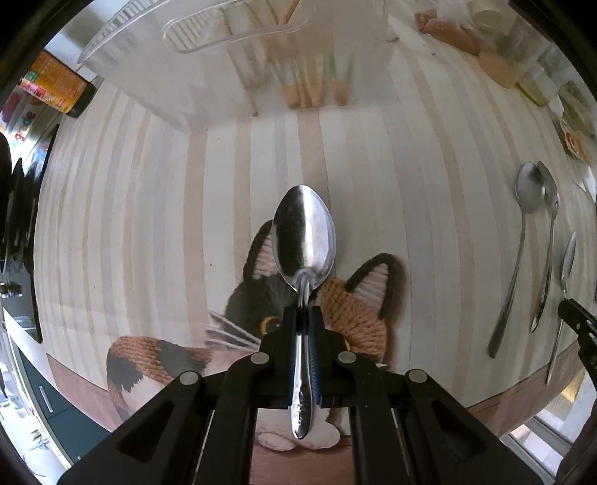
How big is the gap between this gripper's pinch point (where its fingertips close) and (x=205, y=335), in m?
0.065

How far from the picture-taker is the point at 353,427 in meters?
0.048

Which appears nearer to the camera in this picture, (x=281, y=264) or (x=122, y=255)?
(x=281, y=264)

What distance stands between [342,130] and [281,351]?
129 mm

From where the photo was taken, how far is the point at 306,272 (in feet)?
0.385

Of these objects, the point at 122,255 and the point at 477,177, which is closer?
the point at 477,177

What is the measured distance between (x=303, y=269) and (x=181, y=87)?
0.627ft

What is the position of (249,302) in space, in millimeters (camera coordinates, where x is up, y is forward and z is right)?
(-28, 131, -31)

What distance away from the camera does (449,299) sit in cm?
12.1

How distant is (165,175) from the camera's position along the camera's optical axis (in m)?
0.140

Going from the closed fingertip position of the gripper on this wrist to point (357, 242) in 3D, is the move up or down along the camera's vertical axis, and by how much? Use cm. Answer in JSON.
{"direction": "up", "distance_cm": 4.2}

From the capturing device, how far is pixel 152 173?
0.463 feet

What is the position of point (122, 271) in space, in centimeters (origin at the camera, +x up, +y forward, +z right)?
(-1.4, 14.2, -14.2)

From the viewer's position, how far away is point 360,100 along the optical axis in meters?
0.128

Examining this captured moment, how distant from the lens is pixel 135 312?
140 millimetres

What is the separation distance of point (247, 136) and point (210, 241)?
0.073 metres

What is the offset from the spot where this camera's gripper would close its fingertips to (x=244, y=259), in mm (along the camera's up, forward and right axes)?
(32, 2, -34)

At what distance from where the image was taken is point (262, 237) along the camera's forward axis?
132mm

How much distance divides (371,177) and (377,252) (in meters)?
0.045

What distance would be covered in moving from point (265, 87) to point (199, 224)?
0.110 meters

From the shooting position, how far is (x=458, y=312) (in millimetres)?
120

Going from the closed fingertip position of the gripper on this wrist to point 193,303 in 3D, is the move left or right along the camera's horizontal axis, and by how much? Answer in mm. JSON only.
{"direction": "left", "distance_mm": 70}

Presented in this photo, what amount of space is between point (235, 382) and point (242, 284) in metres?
0.076

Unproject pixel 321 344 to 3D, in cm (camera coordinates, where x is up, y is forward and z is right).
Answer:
(-3.4, 8.3, 0.7)
